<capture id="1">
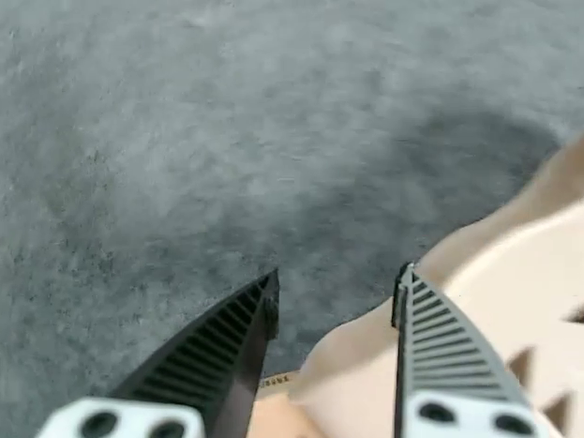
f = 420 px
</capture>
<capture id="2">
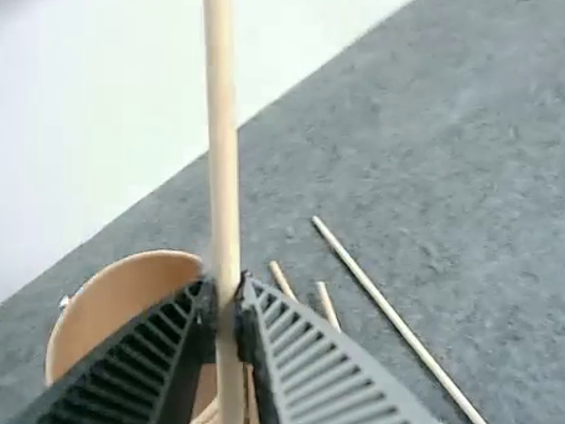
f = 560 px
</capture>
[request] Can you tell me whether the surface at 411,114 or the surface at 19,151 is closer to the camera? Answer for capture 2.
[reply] The surface at 19,151
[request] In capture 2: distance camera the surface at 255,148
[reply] 0.506 m
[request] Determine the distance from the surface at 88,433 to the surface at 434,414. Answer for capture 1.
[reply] 0.061 m
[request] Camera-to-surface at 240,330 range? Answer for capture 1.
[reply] 0.108 m
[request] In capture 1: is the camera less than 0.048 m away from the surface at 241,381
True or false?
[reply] False
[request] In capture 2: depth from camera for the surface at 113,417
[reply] 0.088 m
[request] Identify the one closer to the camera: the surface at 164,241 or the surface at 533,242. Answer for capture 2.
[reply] The surface at 533,242
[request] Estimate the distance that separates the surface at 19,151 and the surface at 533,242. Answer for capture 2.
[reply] 0.374 m
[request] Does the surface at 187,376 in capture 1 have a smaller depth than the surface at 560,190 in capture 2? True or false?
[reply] True
